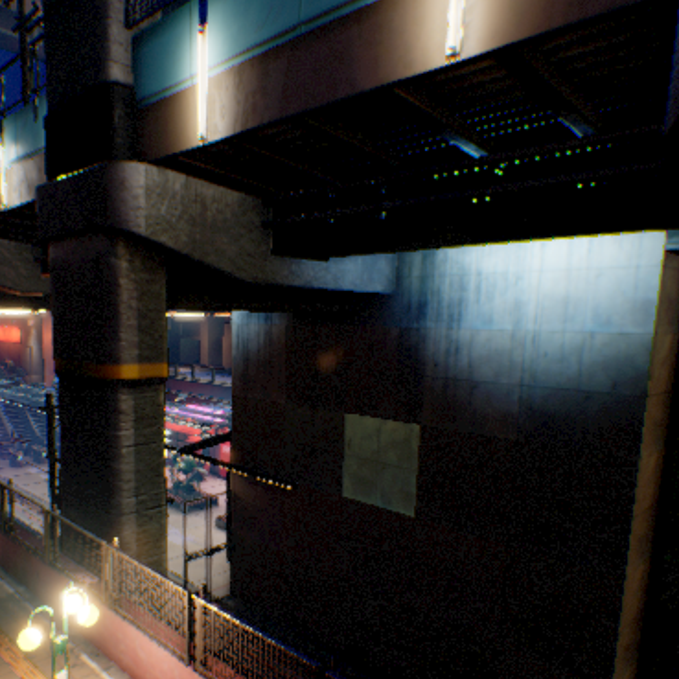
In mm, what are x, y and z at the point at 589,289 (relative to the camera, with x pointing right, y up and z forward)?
(6050, 1072, 15638)

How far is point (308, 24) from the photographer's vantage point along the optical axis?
962 centimetres

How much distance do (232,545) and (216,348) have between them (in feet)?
185

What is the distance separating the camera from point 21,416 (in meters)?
52.6

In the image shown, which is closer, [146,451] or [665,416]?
[146,451]

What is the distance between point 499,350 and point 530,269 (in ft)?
7.40

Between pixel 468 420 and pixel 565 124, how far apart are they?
9.56 m

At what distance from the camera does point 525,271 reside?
54.7 feet

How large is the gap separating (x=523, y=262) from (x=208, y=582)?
19.4 metres

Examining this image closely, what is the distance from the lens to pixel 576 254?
52.0ft

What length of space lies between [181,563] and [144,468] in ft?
55.8

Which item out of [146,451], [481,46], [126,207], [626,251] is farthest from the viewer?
[626,251]

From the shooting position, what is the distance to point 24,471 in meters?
42.7

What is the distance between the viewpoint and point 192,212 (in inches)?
521

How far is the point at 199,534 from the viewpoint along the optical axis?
31.7 metres

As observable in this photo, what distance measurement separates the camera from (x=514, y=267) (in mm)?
16855

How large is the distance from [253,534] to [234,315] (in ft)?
30.2

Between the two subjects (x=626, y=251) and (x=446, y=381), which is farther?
(x=446, y=381)

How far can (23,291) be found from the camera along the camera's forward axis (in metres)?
23.3

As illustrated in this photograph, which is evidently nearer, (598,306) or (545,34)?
(545,34)

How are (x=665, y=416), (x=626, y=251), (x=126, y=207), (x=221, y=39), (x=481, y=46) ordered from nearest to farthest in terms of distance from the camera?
1. (x=481, y=46)
2. (x=221, y=39)
3. (x=126, y=207)
4. (x=626, y=251)
5. (x=665, y=416)

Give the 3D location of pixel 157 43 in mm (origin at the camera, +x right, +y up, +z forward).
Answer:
(-3677, 5763, 12178)

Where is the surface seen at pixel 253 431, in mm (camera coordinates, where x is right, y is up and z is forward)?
(-3604, -3869, 23622)
